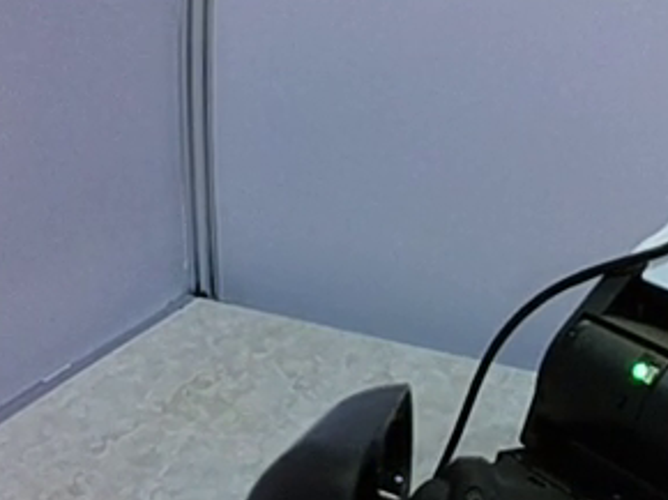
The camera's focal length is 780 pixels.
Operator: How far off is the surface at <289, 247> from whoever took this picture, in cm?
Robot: 100.0
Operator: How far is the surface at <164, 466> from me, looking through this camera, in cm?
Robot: 66.3
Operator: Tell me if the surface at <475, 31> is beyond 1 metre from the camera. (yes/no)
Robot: no
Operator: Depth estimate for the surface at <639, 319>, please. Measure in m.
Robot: 0.292
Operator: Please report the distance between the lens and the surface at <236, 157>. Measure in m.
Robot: 1.002
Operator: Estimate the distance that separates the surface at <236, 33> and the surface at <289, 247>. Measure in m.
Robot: 0.278
